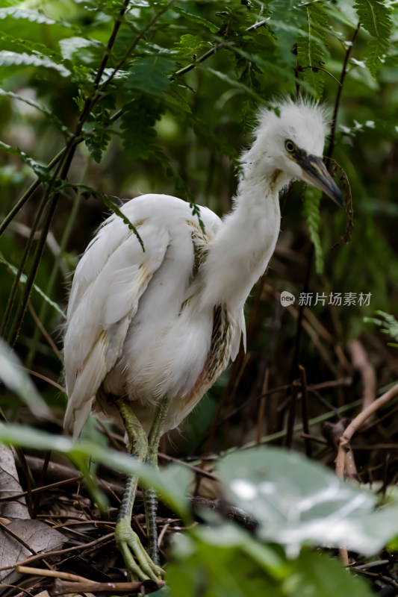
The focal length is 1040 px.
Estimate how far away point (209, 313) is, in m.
0.704
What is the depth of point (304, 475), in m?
0.421
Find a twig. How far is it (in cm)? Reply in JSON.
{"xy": [328, 154], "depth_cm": 74.9}
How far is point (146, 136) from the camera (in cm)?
54.1
